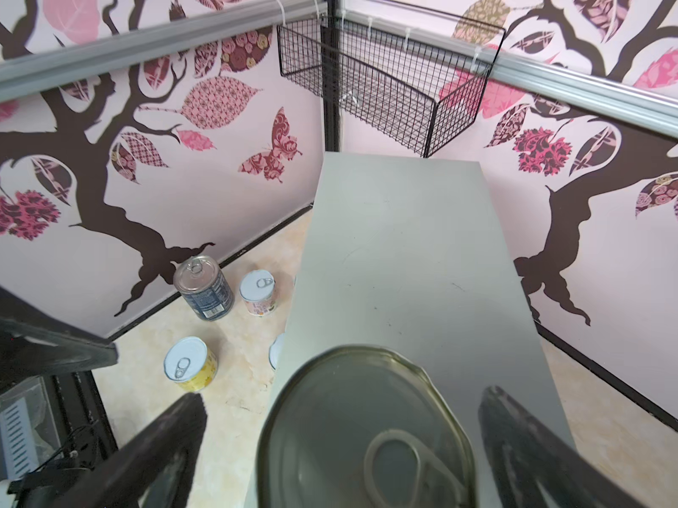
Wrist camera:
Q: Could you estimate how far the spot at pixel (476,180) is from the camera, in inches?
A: 13.9
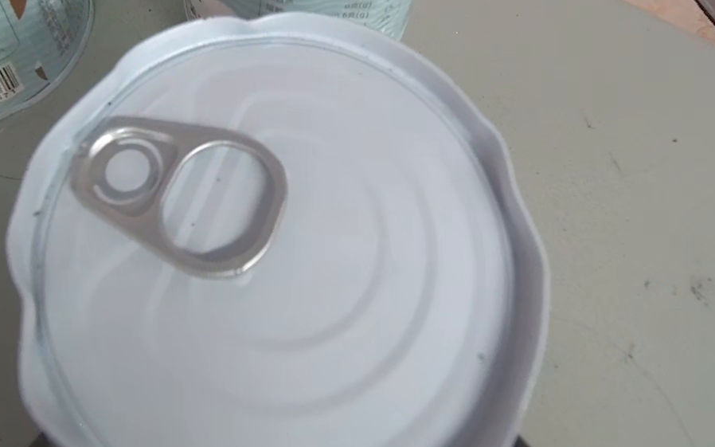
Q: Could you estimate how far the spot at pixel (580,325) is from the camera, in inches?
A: 5.8
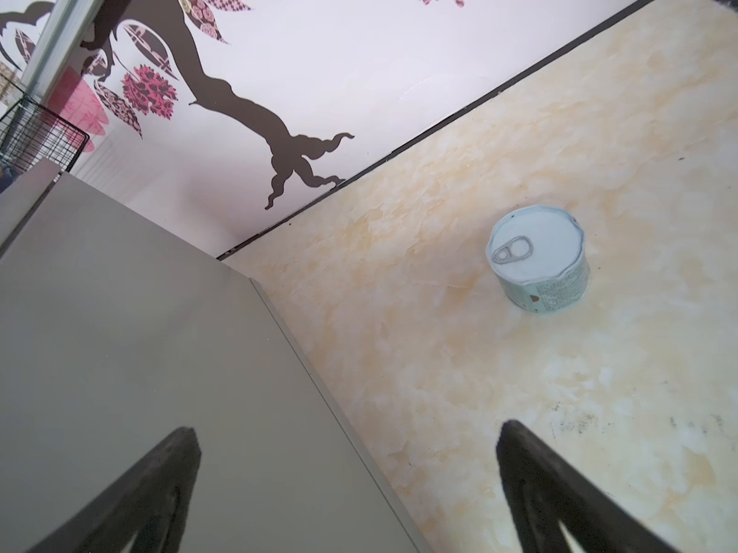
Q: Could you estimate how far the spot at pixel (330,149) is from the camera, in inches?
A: 22.7
